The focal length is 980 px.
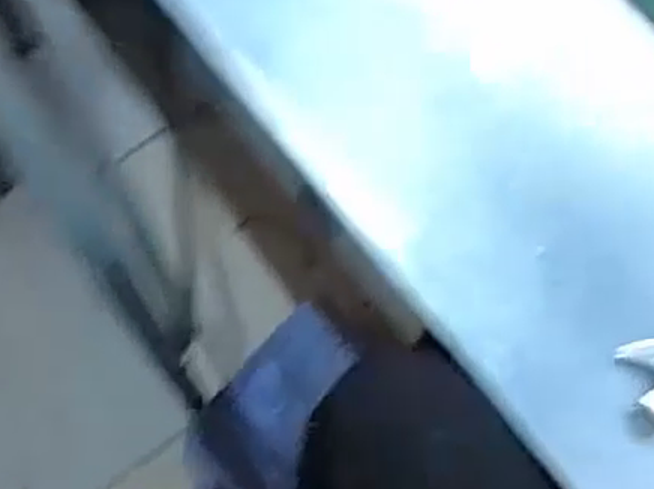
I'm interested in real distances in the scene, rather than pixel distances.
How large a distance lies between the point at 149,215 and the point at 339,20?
791 mm

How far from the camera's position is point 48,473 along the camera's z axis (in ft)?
4.326

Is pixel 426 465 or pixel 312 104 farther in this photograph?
pixel 312 104

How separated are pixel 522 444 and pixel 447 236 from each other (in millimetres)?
125

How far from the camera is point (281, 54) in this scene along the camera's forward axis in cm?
61.0

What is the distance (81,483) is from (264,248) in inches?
14.99

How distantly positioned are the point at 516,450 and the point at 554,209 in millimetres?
142

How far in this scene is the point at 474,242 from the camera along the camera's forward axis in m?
0.564

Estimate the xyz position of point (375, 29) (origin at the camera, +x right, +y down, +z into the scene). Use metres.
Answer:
(0.031, -0.135, 0.612)

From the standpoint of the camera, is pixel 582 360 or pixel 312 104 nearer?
pixel 582 360

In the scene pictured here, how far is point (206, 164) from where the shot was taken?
1.352m

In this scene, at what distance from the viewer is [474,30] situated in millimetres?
603

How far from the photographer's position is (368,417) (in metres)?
0.529

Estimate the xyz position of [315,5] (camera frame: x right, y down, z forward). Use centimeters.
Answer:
(-0.6, -15.3, 62.6)

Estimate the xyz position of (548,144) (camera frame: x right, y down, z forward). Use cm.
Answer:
(13.3, -6.0, 57.7)

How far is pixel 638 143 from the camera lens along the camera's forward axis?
56.9cm

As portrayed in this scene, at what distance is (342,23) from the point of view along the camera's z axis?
61.7 cm

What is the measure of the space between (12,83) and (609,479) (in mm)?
369

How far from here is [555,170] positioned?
572mm

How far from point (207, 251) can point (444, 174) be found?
31.92 inches
